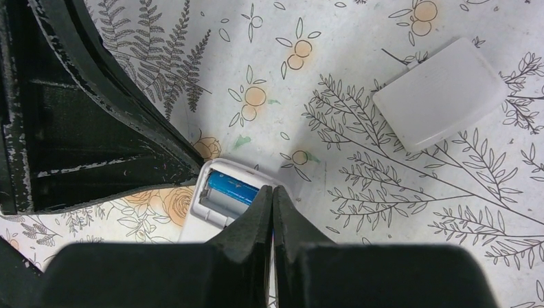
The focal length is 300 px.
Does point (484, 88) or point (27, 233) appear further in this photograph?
point (27, 233)

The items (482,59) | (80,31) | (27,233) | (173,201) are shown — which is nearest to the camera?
(80,31)

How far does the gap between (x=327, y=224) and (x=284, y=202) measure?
5.3cm

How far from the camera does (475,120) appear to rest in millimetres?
134

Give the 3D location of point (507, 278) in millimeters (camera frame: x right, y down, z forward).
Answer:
(109, 58, 135)

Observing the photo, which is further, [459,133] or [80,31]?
[459,133]

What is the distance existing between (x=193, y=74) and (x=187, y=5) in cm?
4.2

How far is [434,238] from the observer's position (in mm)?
144

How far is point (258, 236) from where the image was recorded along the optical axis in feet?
0.28

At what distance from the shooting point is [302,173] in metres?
0.16

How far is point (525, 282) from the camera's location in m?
0.13

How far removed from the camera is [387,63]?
0.15 metres

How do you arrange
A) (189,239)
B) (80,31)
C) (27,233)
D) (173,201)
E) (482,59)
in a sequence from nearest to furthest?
1. (80,31)
2. (482,59)
3. (189,239)
4. (173,201)
5. (27,233)

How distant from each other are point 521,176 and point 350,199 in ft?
0.25

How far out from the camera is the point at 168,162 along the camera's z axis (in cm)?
15.4

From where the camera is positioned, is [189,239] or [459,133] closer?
[459,133]

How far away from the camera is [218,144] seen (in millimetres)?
178

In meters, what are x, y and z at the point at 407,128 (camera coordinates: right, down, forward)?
(0.064, -0.012, 0.140)

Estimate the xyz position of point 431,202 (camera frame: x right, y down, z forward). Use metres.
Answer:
(0.078, 0.024, 0.144)

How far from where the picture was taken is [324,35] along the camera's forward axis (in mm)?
156

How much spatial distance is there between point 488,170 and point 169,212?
0.585 ft

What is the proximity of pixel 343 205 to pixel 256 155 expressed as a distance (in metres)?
0.06
